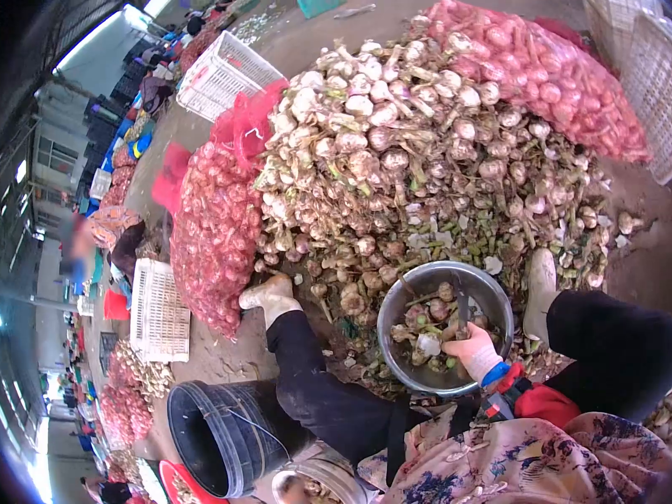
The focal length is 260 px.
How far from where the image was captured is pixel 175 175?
44.88 inches

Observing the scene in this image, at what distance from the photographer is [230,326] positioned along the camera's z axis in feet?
3.22

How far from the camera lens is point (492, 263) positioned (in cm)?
58.0

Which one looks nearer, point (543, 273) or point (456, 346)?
point (456, 346)

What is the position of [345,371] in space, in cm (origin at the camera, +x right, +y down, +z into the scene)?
(2.6, 38.1, 77.0)

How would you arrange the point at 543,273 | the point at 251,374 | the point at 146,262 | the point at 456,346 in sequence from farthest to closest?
the point at 146,262, the point at 251,374, the point at 543,273, the point at 456,346

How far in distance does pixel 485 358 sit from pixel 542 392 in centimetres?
11.7

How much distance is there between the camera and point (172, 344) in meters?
1.13

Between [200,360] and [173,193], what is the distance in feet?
2.87

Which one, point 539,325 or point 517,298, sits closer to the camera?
point 539,325

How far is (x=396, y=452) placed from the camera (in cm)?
33.9

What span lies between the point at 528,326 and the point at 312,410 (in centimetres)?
54.2

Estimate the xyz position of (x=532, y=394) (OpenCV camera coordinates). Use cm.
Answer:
(28.0, 20.8, 25.4)

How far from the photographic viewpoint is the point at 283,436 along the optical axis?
61.1 cm

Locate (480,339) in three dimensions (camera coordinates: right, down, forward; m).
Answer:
(0.243, 0.149, 0.375)

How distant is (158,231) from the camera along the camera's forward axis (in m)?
1.87

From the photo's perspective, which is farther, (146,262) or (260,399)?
(146,262)

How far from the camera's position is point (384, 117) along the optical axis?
1.534ft

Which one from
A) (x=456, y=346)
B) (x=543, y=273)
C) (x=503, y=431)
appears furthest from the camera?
(x=543, y=273)

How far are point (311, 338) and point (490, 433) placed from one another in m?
0.52

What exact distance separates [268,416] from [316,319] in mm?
354

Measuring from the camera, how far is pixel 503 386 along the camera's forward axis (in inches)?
11.63

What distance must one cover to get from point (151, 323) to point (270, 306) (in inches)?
30.74
